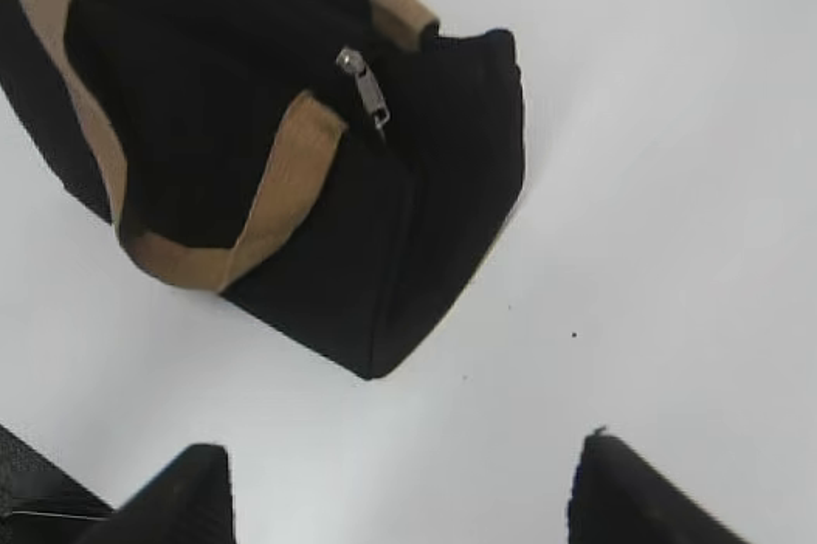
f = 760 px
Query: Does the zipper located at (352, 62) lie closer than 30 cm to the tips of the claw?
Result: Yes.
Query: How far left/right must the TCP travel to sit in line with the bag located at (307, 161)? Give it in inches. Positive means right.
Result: -1.4
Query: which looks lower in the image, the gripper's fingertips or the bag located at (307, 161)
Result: The gripper's fingertips.
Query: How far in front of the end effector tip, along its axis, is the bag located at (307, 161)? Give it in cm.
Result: 21.4
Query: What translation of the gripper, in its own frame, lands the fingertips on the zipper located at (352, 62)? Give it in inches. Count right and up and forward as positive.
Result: (-0.6, 2.0, 8.5)
